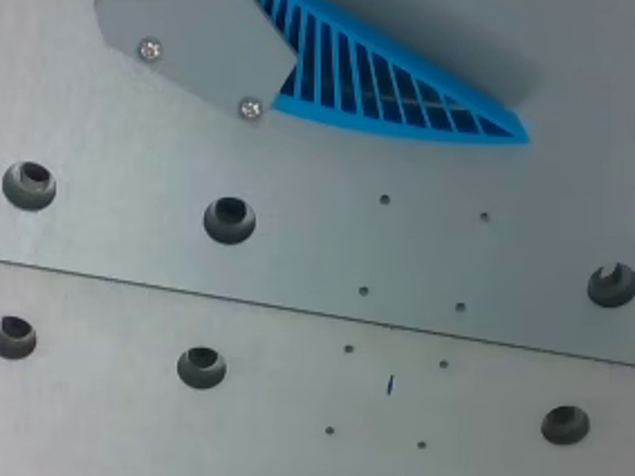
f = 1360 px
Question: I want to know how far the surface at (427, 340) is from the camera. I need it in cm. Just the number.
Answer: 50

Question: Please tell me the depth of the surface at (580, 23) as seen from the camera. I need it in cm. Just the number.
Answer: 45

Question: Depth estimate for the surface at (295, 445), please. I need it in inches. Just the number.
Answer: 20

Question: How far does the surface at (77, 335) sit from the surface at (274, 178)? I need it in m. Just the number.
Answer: 0.09

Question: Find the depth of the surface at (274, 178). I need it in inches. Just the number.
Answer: 19

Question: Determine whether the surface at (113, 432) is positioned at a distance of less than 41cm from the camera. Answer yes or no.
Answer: No

